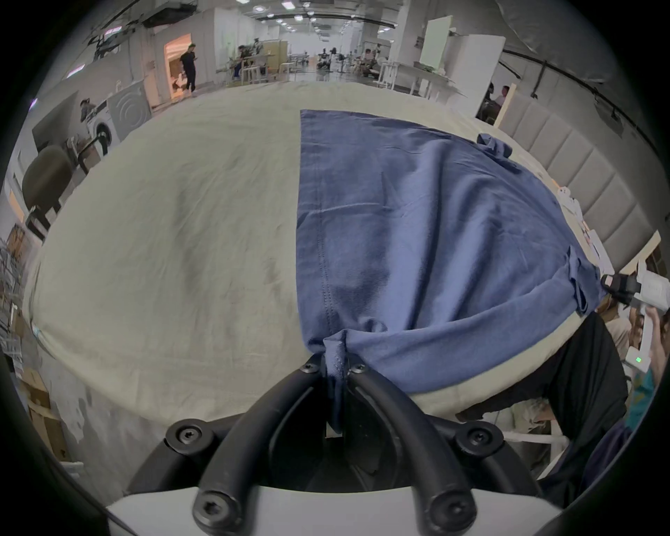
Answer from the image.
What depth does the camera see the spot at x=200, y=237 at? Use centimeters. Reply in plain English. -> I'd estimate 14.3 centimeters.
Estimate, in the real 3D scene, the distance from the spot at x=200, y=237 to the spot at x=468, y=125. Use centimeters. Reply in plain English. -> Approximately 92.8 centimeters.
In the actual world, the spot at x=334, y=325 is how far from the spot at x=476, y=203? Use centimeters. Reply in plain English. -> Roughly 23.0 centimeters in a straight line.
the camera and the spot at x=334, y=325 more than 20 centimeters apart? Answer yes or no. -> no
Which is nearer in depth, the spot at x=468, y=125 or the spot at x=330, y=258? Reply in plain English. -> The spot at x=330, y=258 is closer to the camera.
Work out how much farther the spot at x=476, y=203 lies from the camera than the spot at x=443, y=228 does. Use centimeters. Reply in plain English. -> About 2.8 centimeters further away.
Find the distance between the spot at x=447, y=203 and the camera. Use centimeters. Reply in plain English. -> 19.2 centimeters.
